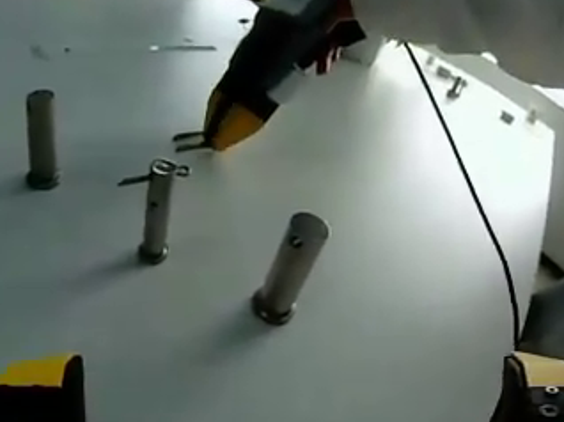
measured depth of point (352, 36) (cm)	28.9
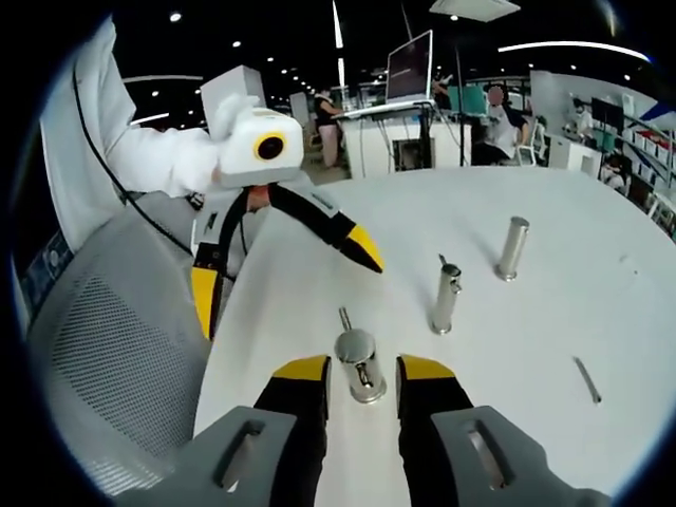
measured depth of point (240, 283) (cm)	25.7
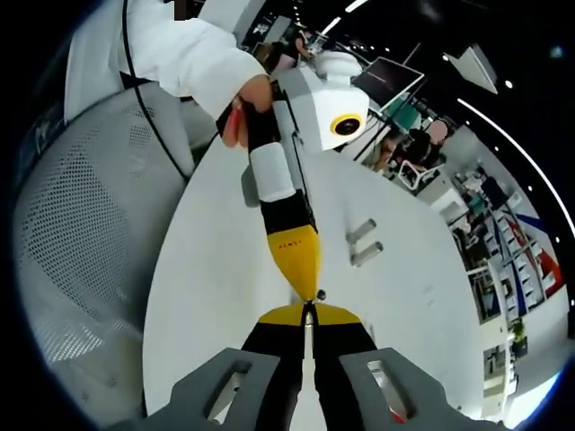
measured depth of point (372, 318) (cm)	28.1
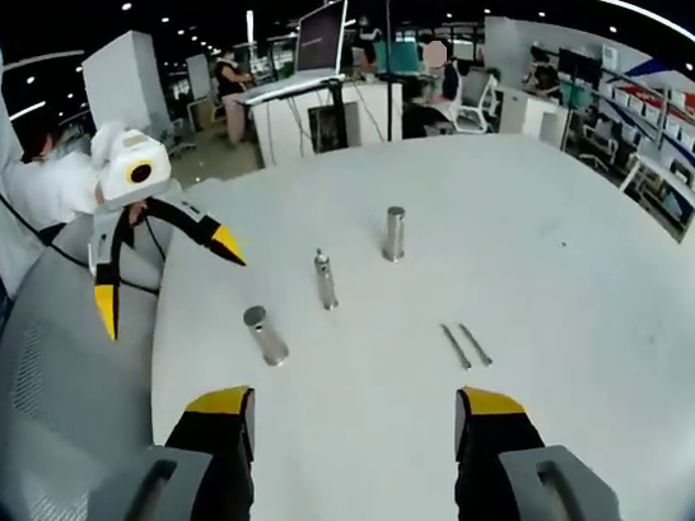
measured depth of point (388, 85) (cm)	159.6
